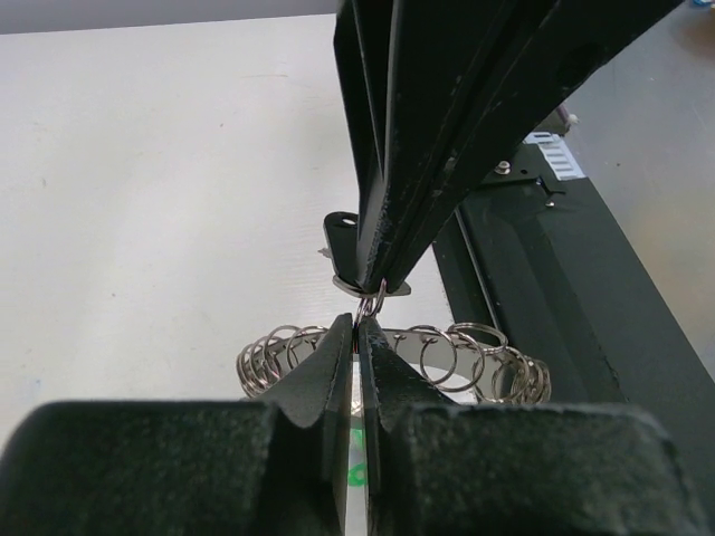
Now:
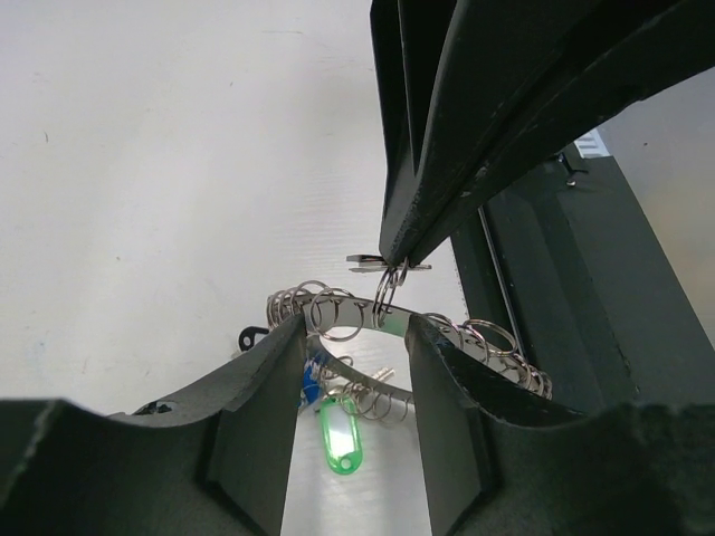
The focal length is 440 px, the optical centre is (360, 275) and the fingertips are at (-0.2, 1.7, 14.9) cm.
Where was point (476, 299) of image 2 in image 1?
[464, 318]
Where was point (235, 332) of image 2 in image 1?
[228, 361]
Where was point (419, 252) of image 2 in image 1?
[396, 272]
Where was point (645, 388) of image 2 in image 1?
[634, 398]
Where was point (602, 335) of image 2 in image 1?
[589, 348]
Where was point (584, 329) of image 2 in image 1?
[571, 343]
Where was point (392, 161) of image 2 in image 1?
[363, 176]
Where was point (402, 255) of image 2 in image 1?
[378, 277]
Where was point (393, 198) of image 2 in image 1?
[367, 215]
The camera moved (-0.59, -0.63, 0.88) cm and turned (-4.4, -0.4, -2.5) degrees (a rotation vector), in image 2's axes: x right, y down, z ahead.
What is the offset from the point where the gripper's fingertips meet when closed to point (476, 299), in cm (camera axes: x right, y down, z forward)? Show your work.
Same point in image 1: (464, 318)
Lens distortion: small
Corrected for the turn = (464, 318) rotated by (4.4, 0.4, 2.5) degrees = (465, 289)
Shift in x = 465 - 476 = -11 px
Pixels from centre = 465 - 360 = 105 px
Depth = (focal length · move right - pixels from centre · move ahead) / shift = (440 · (-0.59) - 105 · 0.88) / (-11) = (-259.6 - 92.4) / (-11) = -352 / (-11) = 32.0 cm
Right of the camera = (x - centre x) · depth / focal length = (476 - 360) · 32.0 / 440 = 8.4 cm
Down from the camera = (y - centre y) · depth / focal length = (299 - 275) · 32.0 / 440 = 1.7 cm
Offset = (right, down, depth) - fingertips = (8.4, 1.7, 32.0) - (-0.2, 1.7, 14.9) = (8.6, 0.0, 17.1) cm
Between the fingers? no
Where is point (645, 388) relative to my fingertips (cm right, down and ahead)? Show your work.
Same point in image 1: (634, 398)
Lens distortion: small
Corrected for the turn = (634, 398) rotated by (4.4, 0.4, 2.5) degrees = (628, 374)
Shift in x = 628 - 645 = -17 px
Pixels from centre = 628 - 360 = 268 px
Depth = (focal length · move right - pixels from centre · move ahead) / shift = (440 · (-0.59) - 268 · 0.88) / (-17) = (-259.6 - 235.84) / (-17) = -495.44 / (-17) = 29.1 cm
Right of the camera ≈ 19.1 cm
Down from the camera ≈ 7.6 cm
Offset = (right, down, depth) - fingertips = (19.1, 7.6, 29.1) - (-0.2, 1.7, 14.9) = (19.3, 5.9, 14.2) cm
Between the fingers? no
